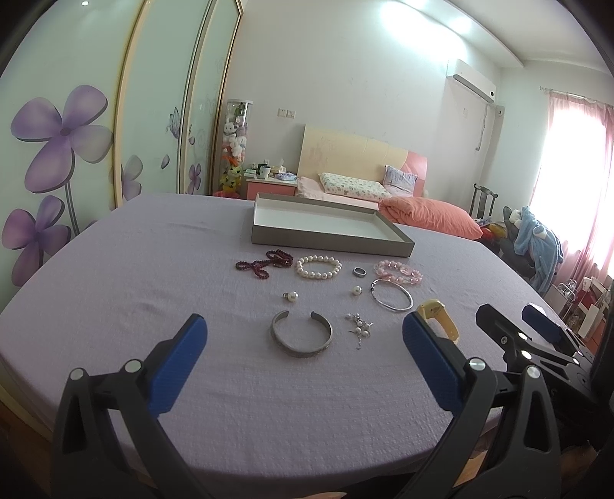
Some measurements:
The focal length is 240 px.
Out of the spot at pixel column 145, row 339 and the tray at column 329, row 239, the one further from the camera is the tray at column 329, row 239.
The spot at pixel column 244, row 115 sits 187.8 cm from the camera.
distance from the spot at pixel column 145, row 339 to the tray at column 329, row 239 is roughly 32.8 cm
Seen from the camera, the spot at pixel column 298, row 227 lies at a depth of 49.9 cm.
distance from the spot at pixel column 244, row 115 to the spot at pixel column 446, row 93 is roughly 241.4 cm
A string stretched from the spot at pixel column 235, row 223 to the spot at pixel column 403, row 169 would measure 247.3 cm.
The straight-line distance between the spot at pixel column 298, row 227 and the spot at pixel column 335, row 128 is 212.3 cm.
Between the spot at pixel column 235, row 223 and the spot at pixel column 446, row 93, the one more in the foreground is the spot at pixel column 235, row 223.
